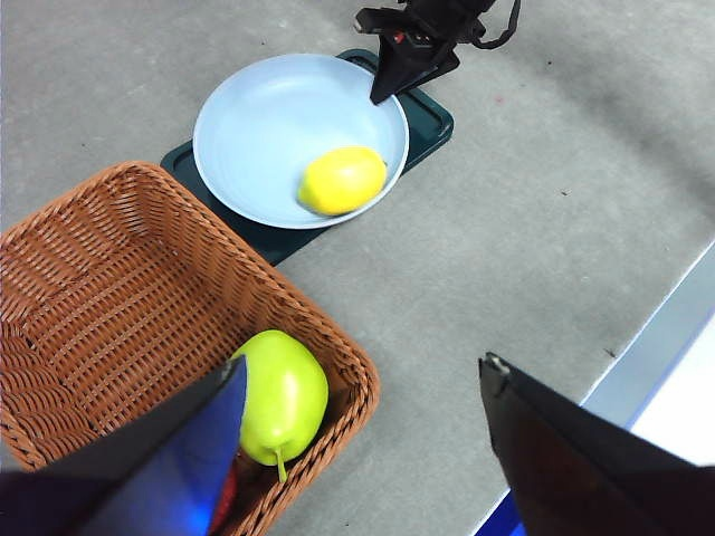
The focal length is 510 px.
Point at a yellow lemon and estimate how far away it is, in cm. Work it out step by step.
Position in the image: (343, 180)
Edges: (297, 197), (385, 164)
Span in pixels = √((385 − 297)² + (197 − 164)²) = 94 px
Actual span ≈ 8.3 cm
Depth = focal length × actual span ÷ span in pixels = 510 × 8.3 ÷ 94 = 45.0 cm
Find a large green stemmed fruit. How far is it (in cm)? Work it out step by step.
Position in the image: (280, 391)
Edges: (277, 331), (288, 461)
Span in pixels = √((288 − 277)² + (461 − 331)²) = 130 px
Actual span ≈ 8.2 cm
Depth = focal length × actual span ÷ span in pixels = 510 × 8.2 ÷ 130 = 32.2 cm
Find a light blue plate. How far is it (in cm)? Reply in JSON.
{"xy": [269, 112], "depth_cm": 53.1}
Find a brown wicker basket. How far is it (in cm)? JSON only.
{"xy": [102, 303], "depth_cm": 41.7}
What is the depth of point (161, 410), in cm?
9.9
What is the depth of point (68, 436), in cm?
34.0
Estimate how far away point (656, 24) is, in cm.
63.2
